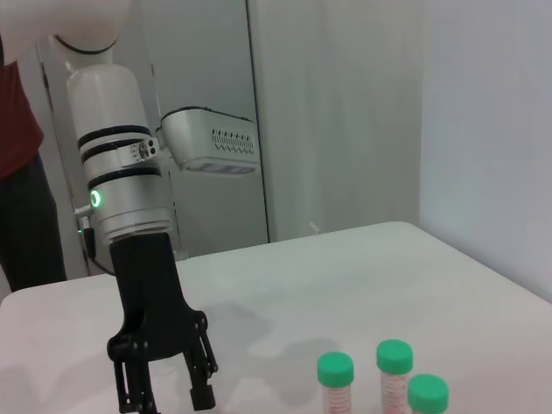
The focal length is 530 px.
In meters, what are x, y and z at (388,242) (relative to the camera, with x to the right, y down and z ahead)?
(0.169, 0.052, 0.791)

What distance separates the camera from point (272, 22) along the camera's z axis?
74.27 inches

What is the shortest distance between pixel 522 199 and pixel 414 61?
55.2cm

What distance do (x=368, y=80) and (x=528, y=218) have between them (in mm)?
744

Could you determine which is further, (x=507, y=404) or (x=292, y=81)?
(x=292, y=81)

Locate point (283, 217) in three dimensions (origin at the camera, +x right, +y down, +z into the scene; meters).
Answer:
(0.032, 0.043, 2.176)

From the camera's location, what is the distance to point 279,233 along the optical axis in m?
2.276

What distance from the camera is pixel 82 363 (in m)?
0.537

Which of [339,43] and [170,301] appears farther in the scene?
[339,43]

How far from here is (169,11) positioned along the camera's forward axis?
2051 mm

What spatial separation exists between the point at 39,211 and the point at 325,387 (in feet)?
3.403

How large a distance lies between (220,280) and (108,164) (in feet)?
1.078

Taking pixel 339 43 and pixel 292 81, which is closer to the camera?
pixel 339 43

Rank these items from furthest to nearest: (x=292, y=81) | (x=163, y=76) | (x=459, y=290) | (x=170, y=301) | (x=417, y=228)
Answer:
(x=163, y=76) → (x=292, y=81) → (x=417, y=228) → (x=459, y=290) → (x=170, y=301)

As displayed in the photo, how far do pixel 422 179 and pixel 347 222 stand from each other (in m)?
0.742

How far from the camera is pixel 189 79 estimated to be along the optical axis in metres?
2.145

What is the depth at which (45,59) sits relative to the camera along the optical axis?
2.004m

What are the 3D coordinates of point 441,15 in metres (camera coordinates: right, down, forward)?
(0.226, -0.263, 0.731)

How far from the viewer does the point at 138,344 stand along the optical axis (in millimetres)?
380

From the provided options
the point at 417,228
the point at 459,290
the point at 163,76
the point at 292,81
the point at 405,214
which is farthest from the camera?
the point at 163,76

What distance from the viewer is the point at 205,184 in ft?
7.549

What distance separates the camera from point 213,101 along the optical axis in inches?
86.40

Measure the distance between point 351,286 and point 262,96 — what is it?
1.589 metres
